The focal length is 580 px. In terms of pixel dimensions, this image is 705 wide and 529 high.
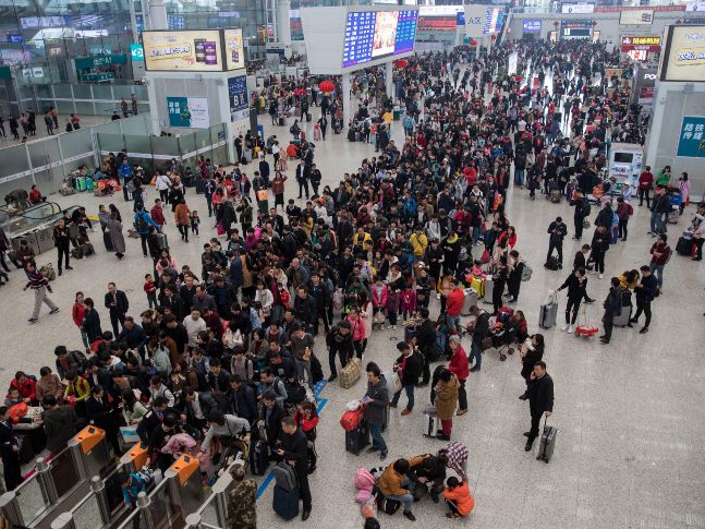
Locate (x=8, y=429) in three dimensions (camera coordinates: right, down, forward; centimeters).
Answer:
(-432, 207, 723)

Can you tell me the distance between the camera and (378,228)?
13.2 metres

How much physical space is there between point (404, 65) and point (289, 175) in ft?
84.2

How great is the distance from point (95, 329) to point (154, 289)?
59.2 inches

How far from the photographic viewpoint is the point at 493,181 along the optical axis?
17517 millimetres

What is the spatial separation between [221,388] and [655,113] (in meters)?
16.7

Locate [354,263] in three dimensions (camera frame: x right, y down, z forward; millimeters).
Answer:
(42, -22, 11847)

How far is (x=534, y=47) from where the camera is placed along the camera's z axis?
63.6 metres

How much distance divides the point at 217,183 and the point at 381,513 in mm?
12851

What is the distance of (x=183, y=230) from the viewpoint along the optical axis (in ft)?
52.9

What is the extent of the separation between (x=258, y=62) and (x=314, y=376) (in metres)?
43.7

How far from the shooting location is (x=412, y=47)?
34.5m

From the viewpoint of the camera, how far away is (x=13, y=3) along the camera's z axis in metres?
33.5

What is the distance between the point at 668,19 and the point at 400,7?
41691 millimetres

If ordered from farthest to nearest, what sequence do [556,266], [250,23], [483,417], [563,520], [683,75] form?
1. [250,23]
2. [683,75]
3. [556,266]
4. [483,417]
5. [563,520]

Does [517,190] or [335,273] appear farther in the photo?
[517,190]

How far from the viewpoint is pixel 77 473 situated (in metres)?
7.66

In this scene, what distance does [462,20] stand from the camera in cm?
5426

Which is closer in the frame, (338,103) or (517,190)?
(517,190)

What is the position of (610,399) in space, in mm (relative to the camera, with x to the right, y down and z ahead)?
(4097, 2145, 9349)

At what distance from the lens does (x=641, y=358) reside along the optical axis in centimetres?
1050

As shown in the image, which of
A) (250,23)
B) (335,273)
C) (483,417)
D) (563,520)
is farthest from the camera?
(250,23)
